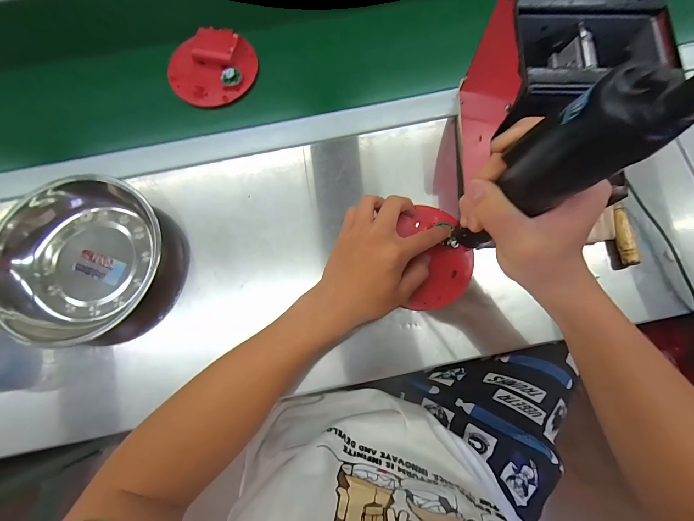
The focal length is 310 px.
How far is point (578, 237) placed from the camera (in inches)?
8.58

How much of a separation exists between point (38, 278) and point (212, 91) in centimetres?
31.2

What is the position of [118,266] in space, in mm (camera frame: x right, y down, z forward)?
(-270, 7, 371)

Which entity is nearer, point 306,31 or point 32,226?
point 32,226

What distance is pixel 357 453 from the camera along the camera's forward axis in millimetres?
349

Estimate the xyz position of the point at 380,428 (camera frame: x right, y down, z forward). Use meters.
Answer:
(0.041, 0.209, 0.389)

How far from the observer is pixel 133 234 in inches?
14.86

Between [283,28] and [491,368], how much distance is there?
833 mm

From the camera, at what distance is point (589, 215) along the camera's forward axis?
0.20m

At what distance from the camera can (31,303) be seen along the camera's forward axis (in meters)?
0.34

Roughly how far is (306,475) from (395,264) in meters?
0.21

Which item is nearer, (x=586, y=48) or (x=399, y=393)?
(x=586, y=48)

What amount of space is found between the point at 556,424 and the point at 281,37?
936 mm

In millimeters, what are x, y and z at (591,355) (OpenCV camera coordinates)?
(190, 74, 244)

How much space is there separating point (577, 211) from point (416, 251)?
14.0 centimetres

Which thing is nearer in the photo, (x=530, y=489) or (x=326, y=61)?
(x=530, y=489)

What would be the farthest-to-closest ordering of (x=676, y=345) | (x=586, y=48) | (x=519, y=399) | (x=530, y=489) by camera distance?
(x=676, y=345) > (x=519, y=399) > (x=530, y=489) > (x=586, y=48)

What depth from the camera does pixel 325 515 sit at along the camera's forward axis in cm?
26.2

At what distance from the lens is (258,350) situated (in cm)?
30.3

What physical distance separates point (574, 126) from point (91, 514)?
0.40 m

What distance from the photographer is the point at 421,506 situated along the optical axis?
295 mm

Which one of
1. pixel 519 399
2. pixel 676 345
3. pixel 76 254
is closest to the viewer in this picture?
pixel 76 254

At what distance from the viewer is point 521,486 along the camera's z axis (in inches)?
16.44
